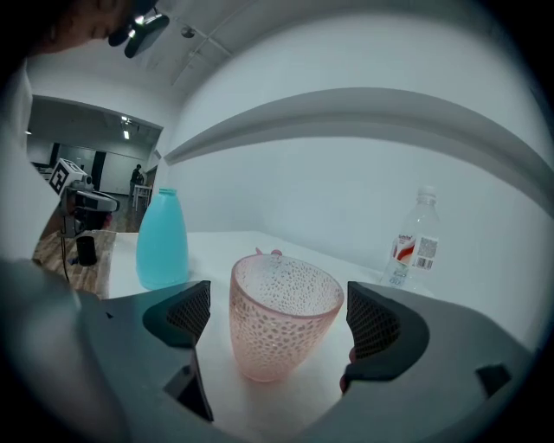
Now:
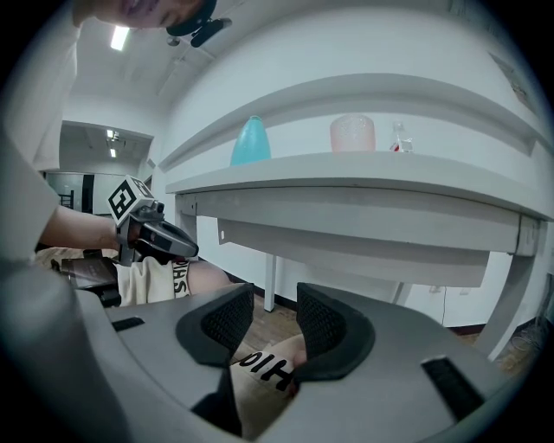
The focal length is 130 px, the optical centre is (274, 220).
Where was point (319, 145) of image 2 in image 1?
[318, 175]
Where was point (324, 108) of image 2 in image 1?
[333, 127]
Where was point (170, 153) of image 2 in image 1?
[175, 148]
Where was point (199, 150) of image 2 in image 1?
[201, 152]
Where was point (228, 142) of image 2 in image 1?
[226, 149]
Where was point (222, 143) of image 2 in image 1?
[221, 149]
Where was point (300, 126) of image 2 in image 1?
[301, 146]
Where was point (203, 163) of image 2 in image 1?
[202, 166]
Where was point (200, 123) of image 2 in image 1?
[203, 124]
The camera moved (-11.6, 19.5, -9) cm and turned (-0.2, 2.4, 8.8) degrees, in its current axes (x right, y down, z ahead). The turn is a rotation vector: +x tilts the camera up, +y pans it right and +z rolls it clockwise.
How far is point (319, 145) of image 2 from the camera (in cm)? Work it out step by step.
Match in image 1: (318, 175)
Lens distortion: too large to triangulate
Estimated depth ≈ 70.1 cm
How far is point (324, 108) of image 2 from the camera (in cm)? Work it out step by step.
Match in image 1: (333, 127)
Lens distortion: too large to triangulate
Estimated depth ≈ 65.8 cm
